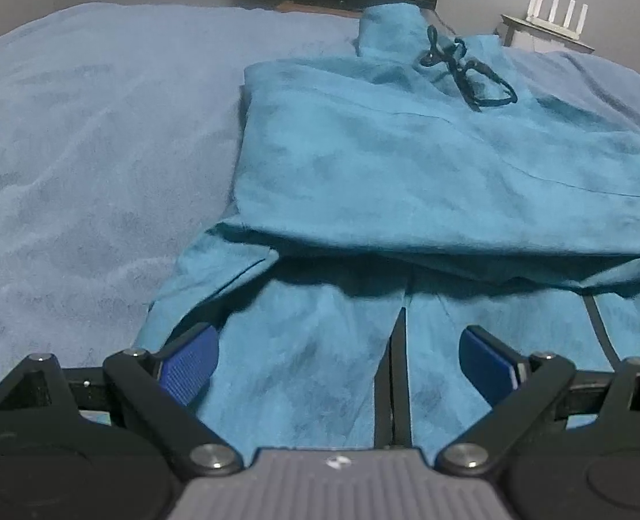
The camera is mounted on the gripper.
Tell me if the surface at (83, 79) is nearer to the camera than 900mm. Yes.
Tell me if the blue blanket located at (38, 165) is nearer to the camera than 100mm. No.
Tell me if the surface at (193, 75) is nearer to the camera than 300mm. No.
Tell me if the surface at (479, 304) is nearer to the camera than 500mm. Yes.
